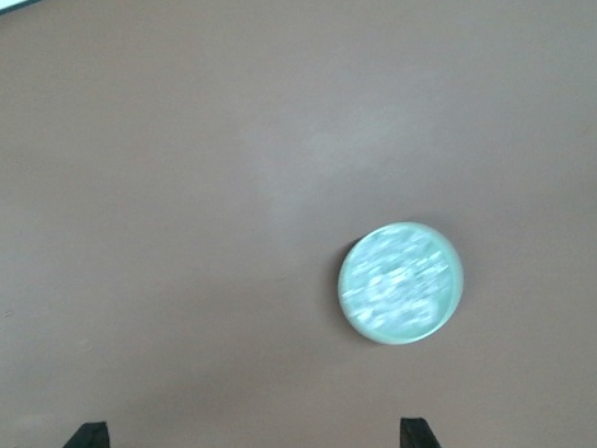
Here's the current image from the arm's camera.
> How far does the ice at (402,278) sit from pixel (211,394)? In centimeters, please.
27.1 cm
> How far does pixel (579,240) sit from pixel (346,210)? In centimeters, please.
29.9 cm
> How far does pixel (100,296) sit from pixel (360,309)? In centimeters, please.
31.0 cm
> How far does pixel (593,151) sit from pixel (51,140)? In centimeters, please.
66.3 cm
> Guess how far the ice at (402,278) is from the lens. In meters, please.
0.567 m
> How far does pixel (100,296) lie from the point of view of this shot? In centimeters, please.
58.4 cm
